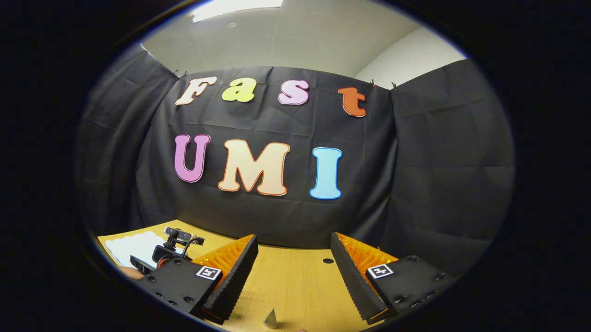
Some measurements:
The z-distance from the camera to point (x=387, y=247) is 70 centimetres.
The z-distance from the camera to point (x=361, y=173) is 80 centimetres.
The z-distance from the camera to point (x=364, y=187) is 79 centimetres.
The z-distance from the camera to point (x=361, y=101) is 88 centimetres.
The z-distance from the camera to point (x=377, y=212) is 82 centimetres.
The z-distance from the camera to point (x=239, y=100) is 79 centimetres.
